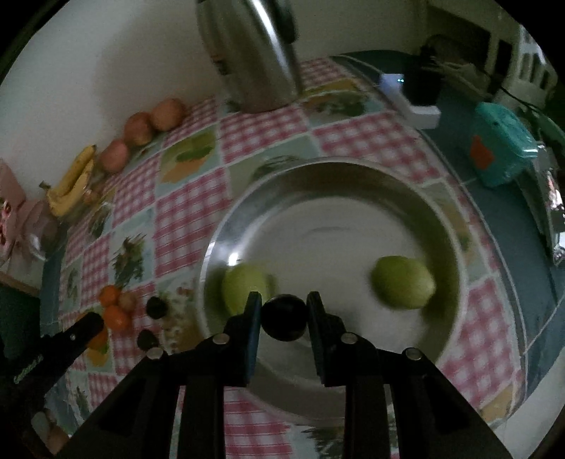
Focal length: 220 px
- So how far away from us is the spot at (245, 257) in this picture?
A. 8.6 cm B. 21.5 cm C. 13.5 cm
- B. 21.5 cm
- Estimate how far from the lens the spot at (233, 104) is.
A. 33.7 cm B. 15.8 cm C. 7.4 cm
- A. 33.7 cm
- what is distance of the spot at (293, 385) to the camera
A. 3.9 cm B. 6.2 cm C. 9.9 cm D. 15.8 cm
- D. 15.8 cm
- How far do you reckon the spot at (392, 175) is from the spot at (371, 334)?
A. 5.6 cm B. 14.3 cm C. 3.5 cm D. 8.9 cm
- B. 14.3 cm
